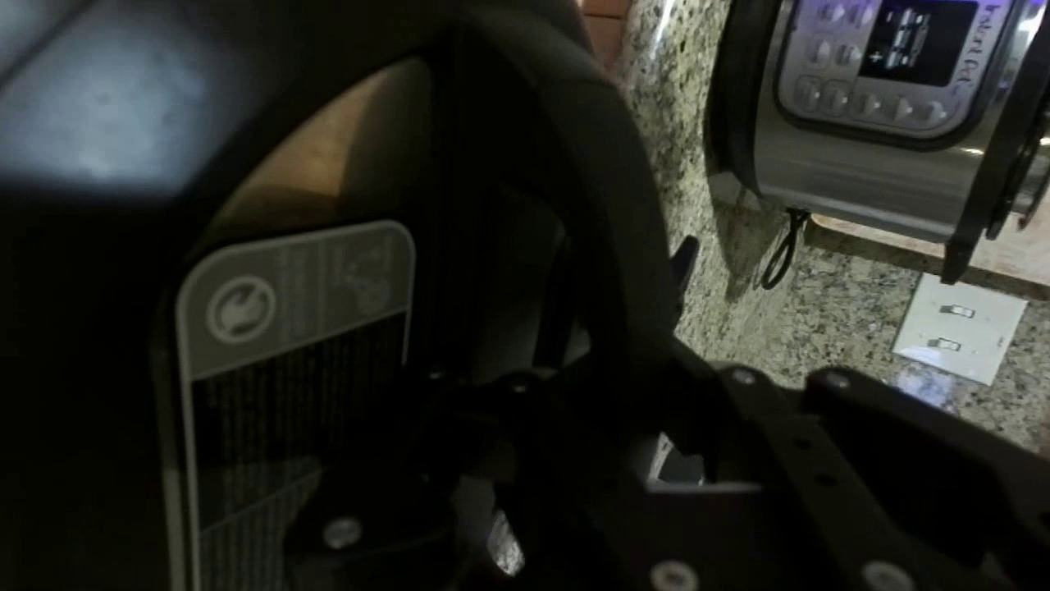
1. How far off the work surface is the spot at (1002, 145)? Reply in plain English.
It's 0.182 m up.
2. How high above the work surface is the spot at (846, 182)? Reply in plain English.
It's 0.106 m up.
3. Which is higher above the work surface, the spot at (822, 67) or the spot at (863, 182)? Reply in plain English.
It's the spot at (863, 182).
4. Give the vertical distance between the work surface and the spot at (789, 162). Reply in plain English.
Its height is 0.067 m.
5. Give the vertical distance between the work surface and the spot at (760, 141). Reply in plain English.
It's 0.046 m up.
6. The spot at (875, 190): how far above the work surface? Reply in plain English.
It's 0.125 m up.
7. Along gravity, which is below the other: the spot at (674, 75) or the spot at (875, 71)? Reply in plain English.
The spot at (674, 75) is lower.
